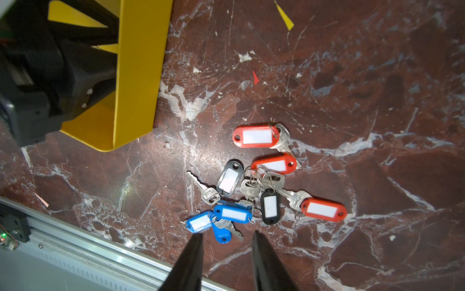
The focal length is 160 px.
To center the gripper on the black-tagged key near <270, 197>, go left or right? Right
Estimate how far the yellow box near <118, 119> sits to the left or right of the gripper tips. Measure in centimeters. 9.1 cm to the left
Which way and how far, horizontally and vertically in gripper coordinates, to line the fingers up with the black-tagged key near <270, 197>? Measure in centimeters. 5.0 cm to the right, 4.7 cm down
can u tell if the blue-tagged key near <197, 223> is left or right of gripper Left
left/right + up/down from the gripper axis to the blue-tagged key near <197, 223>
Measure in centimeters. 4.2 cm to the left, 10.5 cm down
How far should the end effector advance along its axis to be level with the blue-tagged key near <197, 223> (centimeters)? 9.7 cm
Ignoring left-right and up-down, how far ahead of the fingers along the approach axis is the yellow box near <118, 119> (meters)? 0.067 m
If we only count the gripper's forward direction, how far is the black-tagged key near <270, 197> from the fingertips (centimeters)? 8.4 cm
